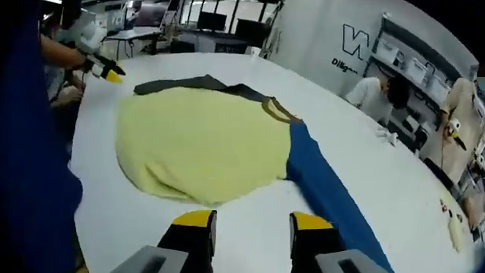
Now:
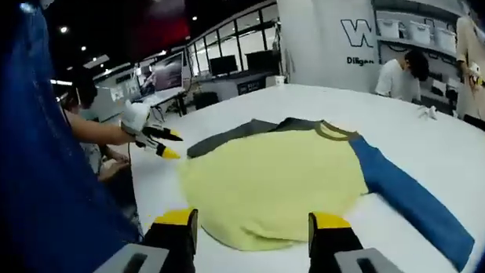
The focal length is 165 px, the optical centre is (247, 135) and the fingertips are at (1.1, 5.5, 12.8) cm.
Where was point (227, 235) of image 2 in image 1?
[133, 171]
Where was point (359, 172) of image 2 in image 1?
[284, 155]
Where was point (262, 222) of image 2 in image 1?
[168, 170]
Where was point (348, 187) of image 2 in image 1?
[267, 167]
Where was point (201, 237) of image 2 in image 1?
[113, 167]
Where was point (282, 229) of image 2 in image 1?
[184, 182]
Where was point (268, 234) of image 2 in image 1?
[169, 183]
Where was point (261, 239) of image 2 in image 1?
[161, 185]
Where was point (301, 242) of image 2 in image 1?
[195, 199]
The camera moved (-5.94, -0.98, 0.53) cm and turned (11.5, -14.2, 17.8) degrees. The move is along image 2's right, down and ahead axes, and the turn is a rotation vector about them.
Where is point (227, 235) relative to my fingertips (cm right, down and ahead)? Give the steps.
Match in image 1: (133, 171)
Lens distortion: too large to triangulate
Estimated depth ≈ 21.3 cm
Right of the camera ≈ -3.0 cm
Down from the camera ≈ 15.0 cm
From the fingertips = (right, down, depth) − fingertips = (-3.0, 15.0, 21.3) − (1.1, 5.5, 12.8) = (-4.1, 9.5, 8.5) cm
Between the fingers? no
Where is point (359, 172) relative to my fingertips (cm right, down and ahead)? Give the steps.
Match in image 1: (284, 155)
Lens distortion: too large to triangulate
Estimated depth ≈ 27.3 cm
Right of the camera ≈ 22.5 cm
Down from the camera ≈ 7.6 cm
From the fingertips = (right, down, depth) − fingertips = (22.5, 7.6, 27.3) − (1.1, 5.5, 12.8) = (21.4, 2.1, 14.5) cm
Between the fingers? no
